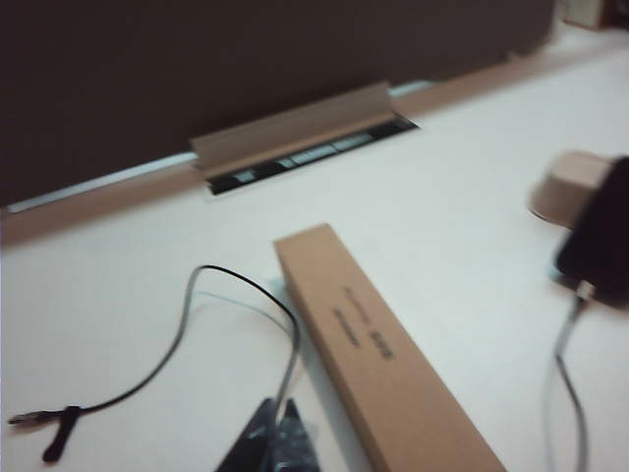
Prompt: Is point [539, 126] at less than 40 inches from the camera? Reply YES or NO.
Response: YES

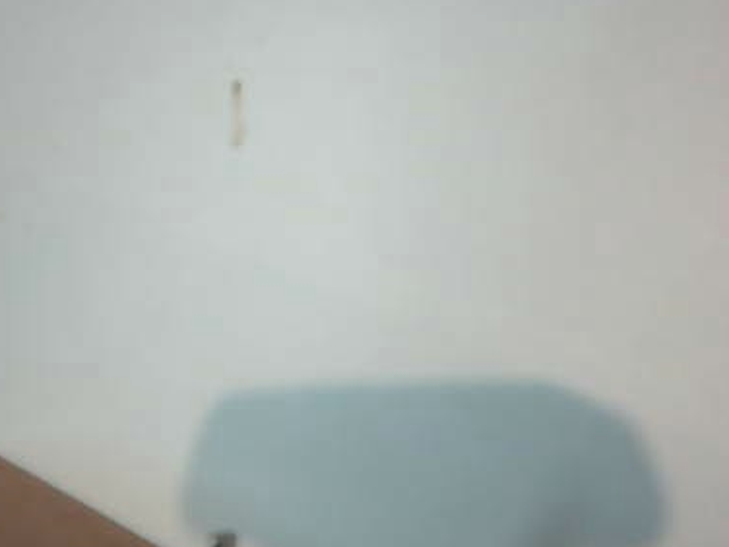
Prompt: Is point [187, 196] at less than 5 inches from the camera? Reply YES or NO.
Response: NO

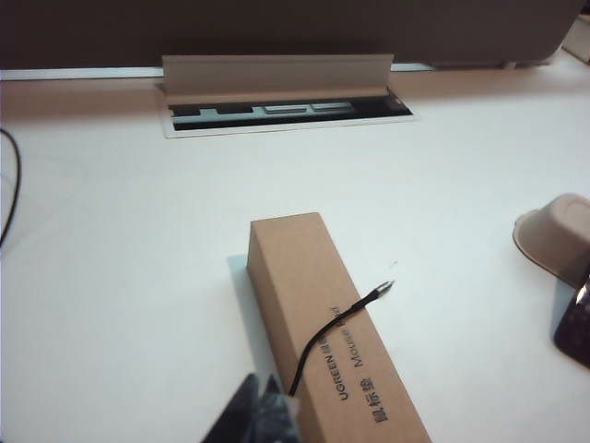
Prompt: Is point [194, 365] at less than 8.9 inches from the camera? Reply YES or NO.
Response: NO

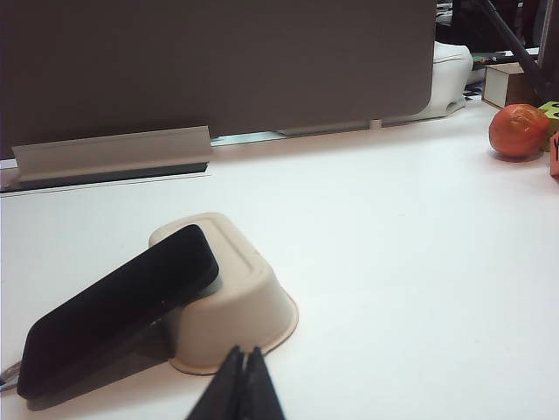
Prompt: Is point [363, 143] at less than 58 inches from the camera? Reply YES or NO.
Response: YES

